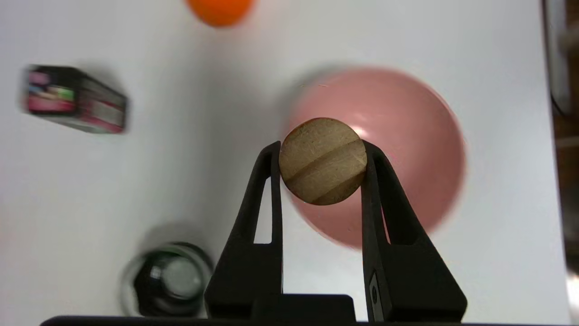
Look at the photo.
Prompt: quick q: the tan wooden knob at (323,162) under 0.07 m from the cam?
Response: no

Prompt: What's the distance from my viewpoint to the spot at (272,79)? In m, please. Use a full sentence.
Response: In camera coordinates, the spot at (272,79) has a depth of 0.329 m.

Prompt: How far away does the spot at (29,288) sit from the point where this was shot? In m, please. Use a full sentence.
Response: Looking through the camera, the spot at (29,288) is about 0.300 m away.

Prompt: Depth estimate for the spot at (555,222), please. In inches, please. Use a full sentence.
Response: The distance between the lens and the spot at (555,222) is 12.1 in.

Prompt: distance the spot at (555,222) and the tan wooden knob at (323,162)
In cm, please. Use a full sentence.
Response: The 3D distance between the spot at (555,222) and the tan wooden knob at (323,162) comes to 34.2 cm.

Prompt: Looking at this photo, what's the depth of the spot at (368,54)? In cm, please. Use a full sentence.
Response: From where the picture was taken, the spot at (368,54) is about 33.3 cm away.

